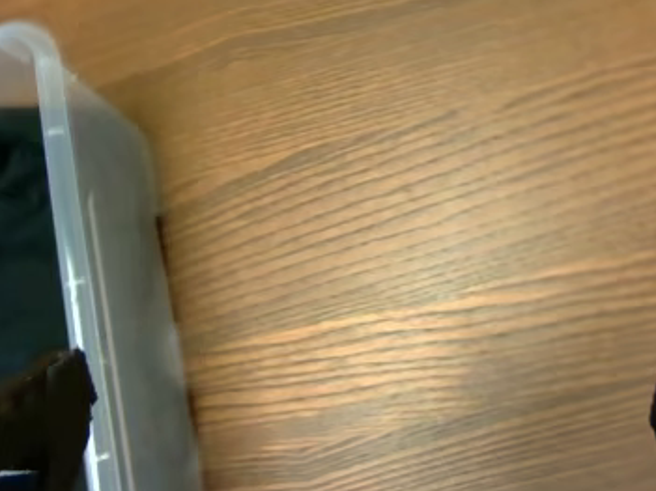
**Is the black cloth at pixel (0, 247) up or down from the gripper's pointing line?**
Down.

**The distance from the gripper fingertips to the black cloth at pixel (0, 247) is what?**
347 millimeters.

